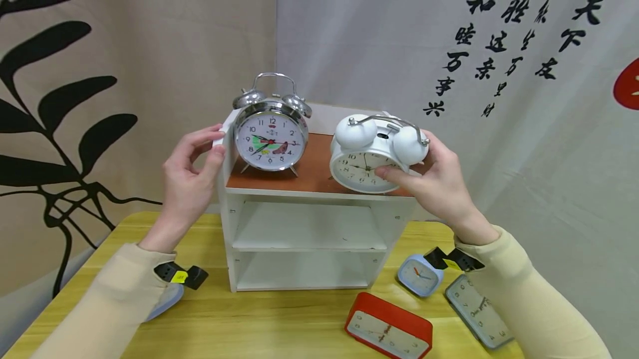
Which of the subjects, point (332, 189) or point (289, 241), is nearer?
point (332, 189)

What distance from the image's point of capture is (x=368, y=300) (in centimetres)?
45.3

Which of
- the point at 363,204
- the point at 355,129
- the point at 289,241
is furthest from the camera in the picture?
the point at 363,204

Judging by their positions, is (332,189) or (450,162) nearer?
(450,162)

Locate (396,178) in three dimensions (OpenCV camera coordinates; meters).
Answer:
(0.086, -0.002, 0.284)

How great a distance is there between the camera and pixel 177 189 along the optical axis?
28.4cm

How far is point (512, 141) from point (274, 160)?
0.600 metres

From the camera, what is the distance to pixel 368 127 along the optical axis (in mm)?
262

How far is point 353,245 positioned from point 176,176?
341mm

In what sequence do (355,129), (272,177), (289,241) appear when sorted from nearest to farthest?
(355,129) < (272,177) < (289,241)

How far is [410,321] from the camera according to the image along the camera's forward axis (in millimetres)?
421

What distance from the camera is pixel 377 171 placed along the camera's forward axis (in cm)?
28.5

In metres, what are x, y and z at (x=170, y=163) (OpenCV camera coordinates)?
(-0.182, -0.021, 0.284)

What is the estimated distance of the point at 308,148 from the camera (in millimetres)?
469

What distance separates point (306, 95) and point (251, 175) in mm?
273

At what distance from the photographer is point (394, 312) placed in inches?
16.87

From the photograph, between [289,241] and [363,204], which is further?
[363,204]

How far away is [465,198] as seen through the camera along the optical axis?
0.894 ft

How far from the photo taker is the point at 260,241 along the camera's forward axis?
449 millimetres

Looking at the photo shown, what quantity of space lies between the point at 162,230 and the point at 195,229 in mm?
403

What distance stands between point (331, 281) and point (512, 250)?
15.54 inches

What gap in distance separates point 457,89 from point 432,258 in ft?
1.390

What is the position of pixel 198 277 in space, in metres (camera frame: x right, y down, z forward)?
(-0.164, 0.142, 0.314)
